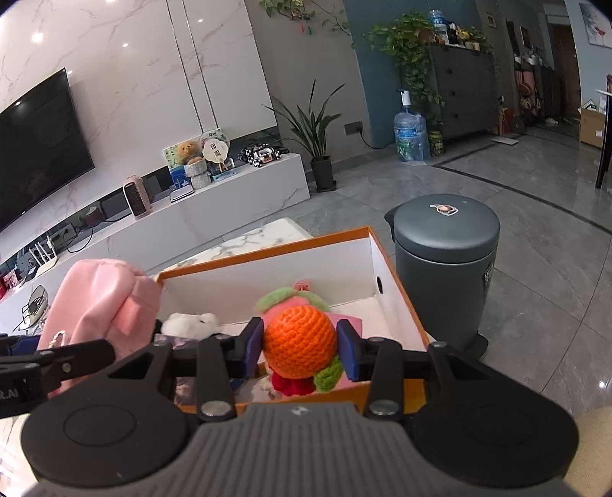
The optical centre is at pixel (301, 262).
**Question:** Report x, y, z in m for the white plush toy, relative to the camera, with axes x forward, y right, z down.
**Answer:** [0.292, -0.116, 0.075]

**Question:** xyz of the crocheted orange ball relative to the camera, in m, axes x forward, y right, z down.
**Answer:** [0.118, 0.000, 0.035]

